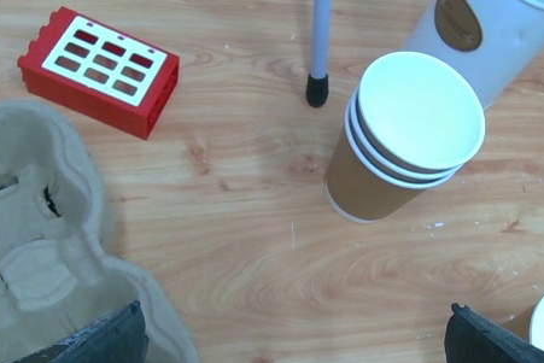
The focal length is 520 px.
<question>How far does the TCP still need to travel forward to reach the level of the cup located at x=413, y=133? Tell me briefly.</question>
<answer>19 centimeters ahead.</answer>
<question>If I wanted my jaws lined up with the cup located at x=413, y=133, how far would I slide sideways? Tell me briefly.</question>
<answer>My estimate is 7 centimeters right.</answer>
